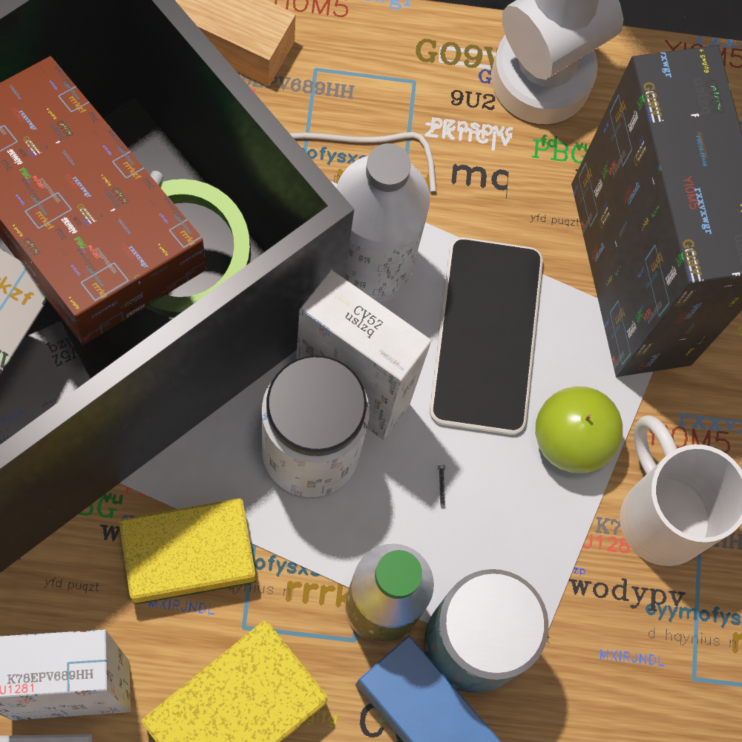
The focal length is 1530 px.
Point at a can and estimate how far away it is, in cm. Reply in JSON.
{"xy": [487, 631], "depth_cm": 102.6}
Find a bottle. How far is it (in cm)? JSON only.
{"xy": [388, 593], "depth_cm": 98.8}
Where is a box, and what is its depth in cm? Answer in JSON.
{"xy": [84, 207], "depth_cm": 98.4}
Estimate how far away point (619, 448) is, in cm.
118.4
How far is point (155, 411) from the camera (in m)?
1.06
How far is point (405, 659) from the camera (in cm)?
108.6
